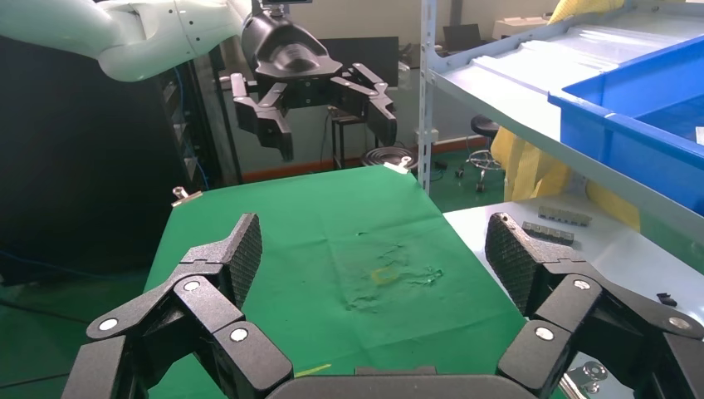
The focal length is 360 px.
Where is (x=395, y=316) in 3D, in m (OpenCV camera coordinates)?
(0.063, 0.172, 0.552)

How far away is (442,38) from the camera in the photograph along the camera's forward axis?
7.834 feet

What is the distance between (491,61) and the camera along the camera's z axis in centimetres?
71.6

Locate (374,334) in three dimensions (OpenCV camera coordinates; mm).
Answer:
(30, 191, 527)

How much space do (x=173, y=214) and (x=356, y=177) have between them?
1.446ft

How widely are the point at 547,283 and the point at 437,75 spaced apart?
66.6cm

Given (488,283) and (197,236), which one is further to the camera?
(197,236)

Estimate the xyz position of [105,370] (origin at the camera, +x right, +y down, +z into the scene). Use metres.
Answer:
(-0.051, 0.034, 0.074)

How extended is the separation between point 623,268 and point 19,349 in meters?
2.199

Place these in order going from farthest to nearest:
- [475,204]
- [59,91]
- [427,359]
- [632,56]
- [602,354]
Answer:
[475,204] → [59,91] → [632,56] → [427,359] → [602,354]

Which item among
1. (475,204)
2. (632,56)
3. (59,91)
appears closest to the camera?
(632,56)

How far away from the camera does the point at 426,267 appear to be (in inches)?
25.11

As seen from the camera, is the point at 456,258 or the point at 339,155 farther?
the point at 339,155

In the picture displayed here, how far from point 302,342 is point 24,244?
189.1 cm

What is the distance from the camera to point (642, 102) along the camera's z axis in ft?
1.428

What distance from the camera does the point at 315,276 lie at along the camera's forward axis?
2.076 feet

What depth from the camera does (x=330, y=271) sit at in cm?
64.1

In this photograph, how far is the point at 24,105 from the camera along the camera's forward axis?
4.626ft

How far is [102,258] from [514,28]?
2.748 metres

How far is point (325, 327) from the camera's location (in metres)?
0.542

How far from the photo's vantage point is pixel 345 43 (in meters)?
2.021

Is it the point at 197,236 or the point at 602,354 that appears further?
the point at 197,236

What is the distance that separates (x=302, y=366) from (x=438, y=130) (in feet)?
8.005
